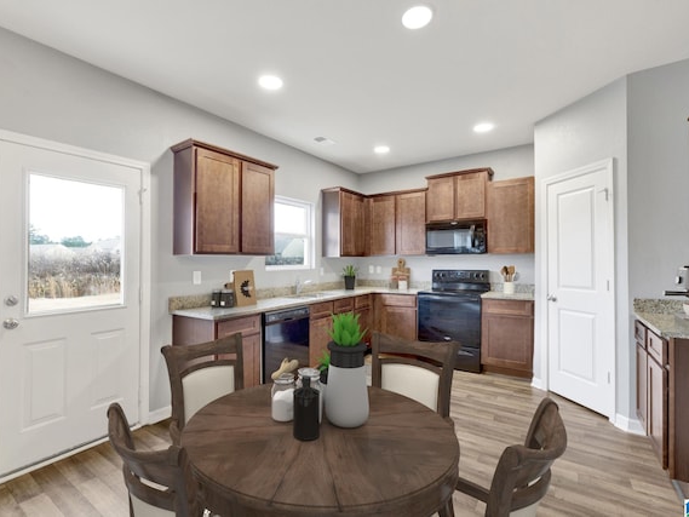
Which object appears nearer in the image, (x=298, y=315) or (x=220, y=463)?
(x=220, y=463)

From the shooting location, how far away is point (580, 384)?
327 cm

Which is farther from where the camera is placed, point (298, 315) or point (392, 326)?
point (392, 326)

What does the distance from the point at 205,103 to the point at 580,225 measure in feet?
12.0

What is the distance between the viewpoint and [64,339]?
7.96 ft

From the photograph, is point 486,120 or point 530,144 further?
point 530,144

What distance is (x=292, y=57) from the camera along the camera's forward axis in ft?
8.30

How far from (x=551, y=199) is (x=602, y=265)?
0.85 m

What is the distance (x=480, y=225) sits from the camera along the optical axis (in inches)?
177

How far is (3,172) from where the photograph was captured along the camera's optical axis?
2168 millimetres

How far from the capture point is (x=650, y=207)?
276 cm

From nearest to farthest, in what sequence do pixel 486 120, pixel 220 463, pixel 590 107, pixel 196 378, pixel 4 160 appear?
pixel 220 463 < pixel 196 378 < pixel 4 160 < pixel 590 107 < pixel 486 120

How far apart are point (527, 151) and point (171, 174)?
4.17 m

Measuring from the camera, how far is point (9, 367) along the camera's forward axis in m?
2.18

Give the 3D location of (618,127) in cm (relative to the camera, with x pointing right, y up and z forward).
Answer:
(224, 107, 290)

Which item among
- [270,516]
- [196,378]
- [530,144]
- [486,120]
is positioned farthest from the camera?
[530,144]

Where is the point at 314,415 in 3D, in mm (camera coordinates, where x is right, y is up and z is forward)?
(-100, -520, 1162)

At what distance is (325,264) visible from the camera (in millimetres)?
5198

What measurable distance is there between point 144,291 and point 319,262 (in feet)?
8.31

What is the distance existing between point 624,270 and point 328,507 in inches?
122

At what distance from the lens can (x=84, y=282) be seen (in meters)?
2.57

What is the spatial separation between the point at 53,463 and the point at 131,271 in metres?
1.36

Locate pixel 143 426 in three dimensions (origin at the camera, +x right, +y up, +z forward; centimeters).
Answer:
(-164, -137, 286)
